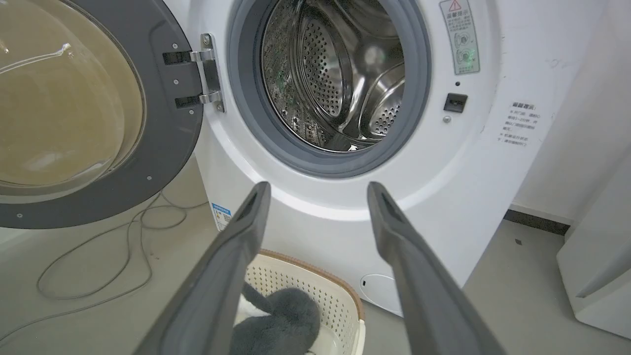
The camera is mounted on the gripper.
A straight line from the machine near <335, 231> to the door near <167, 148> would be 35.8 cm long.
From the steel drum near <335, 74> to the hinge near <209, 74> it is 40.5 cm.
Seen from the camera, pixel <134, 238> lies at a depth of 74.6 cm.
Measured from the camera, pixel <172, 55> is 39.7 cm away.
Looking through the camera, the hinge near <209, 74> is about 44.5 cm away.
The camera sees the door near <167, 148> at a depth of 45.2 cm.
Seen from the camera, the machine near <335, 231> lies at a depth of 47.9 cm.
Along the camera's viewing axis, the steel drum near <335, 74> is 73.5 cm out.
